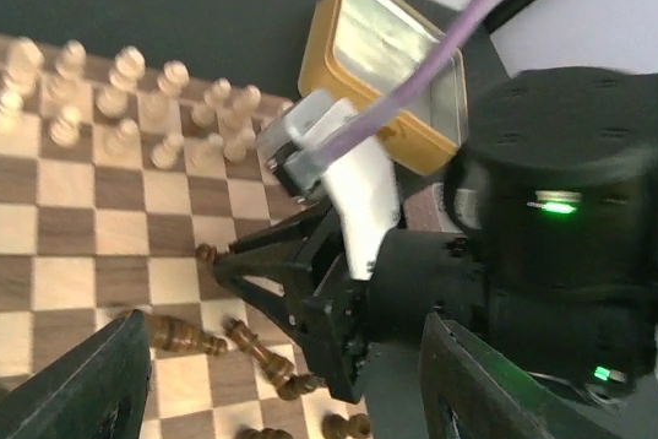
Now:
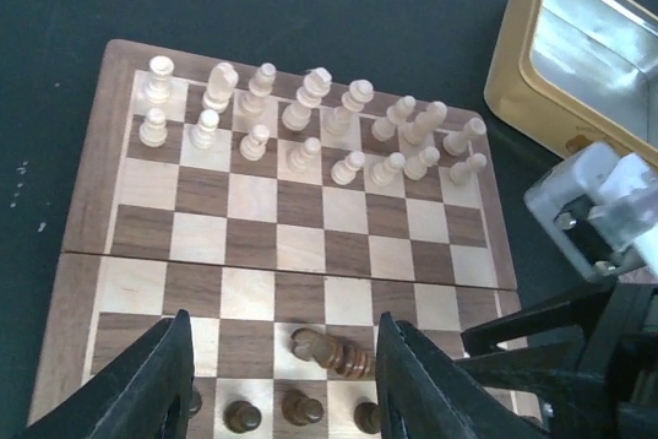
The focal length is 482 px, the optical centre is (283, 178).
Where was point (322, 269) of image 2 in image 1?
[146, 251]
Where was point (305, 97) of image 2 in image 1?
[118, 78]
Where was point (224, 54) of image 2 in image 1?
[30, 38]
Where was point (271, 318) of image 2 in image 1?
[91, 304]
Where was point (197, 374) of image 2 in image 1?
[9, 373]
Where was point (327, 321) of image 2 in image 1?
[153, 302]
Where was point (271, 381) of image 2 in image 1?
hidden
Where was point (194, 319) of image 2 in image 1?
[0, 315]
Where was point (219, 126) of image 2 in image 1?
[24, 110]
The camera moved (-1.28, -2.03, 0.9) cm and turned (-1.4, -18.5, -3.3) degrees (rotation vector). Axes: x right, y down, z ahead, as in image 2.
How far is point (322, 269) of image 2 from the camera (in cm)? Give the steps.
Same point in image 1: (146, 251)
Lens distortion: small
Without the rotation = (146, 251) rotated by (1.4, 18.5, 3.3) degrees = (302, 233)
Shift in y = 233 - 269 = -36 px
Pixels from centre = 233 - 178 = 55 px
Depth = (focal length * move down - pixels from centre * move ahead) / shift = (482 * (-2.03) - 55 * 0.9) / (-36) = (-978.46 - 49.5) / (-36) = -1027.96 / (-36) = 28.6 cm
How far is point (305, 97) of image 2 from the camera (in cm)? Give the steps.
Same point in image 1: (118, 78)
Lens distortion: small
Without the rotation = (118, 78) rotated by (1.4, 18.5, 3.3) degrees = (285, 67)
Shift in y = 67 - 97 = -30 px
Pixels from centre = 67 - 178 = -111 px
Depth = (focal length * move down - pixels from centre * move ahead) / shift = (482 * (-2.03) - (-111) * 0.9) / (-30) = (-978.46 - (-99.9)) / (-30) = -878.56 / (-30) = 29.3 cm
